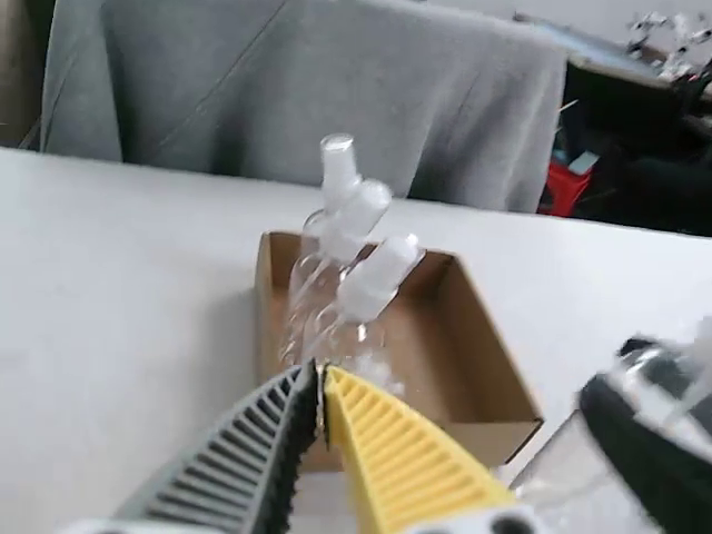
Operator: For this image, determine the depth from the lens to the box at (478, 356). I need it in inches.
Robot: 13.0 inches
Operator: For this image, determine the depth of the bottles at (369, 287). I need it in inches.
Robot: 8.2 inches
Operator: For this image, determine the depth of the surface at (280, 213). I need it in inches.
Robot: 18.0 inches
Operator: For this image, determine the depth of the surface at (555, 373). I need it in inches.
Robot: 15.2 inches
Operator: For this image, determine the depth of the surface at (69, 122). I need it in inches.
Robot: 16.4 inches
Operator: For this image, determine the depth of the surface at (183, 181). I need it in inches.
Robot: 18.0 inches
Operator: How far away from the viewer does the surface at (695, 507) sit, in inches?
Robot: 4.5 inches
